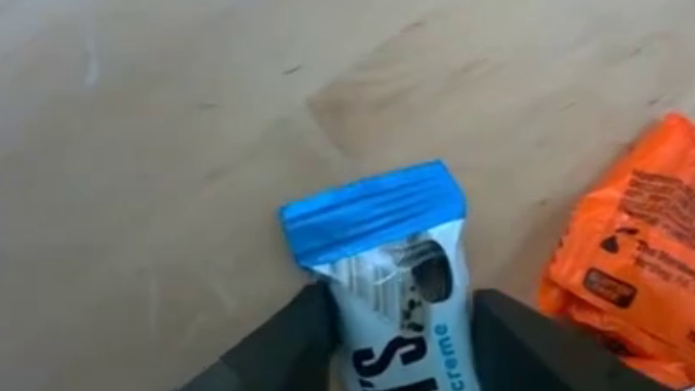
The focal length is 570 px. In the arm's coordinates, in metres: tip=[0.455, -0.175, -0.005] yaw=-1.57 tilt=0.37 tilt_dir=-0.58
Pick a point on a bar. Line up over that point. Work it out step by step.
Bar: at (393, 331)
Where the gripper would land: (401, 311)
Offset right in the picture: about -0.004 m
Offset up in the picture: about -0.001 m
Picture right, in the arm's axes = (cos(yaw), sin(yaw)) = (cos(-1.57), sin(-1.57)) = (0.001, -1.000)
Picture up, in the arm's axes = (-sin(yaw), cos(yaw)) = (1.000, 0.001)
Move = offset right * picture right + offset up * picture up = -0.004 * (0.001, -1.000) + (-0.001) * (1.000, 0.001) = (-0.001, 0.004) m
Goal = tip + move = (0.455, -0.175) + (-0.001, 0.004) = (0.454, -0.171) m
Length of the move = sqrt((-0.001)^2 + 0.004^2) = 0.004 m
Lined up to begin with (within 0.02 m)? 0.004 < 0.02, so yes
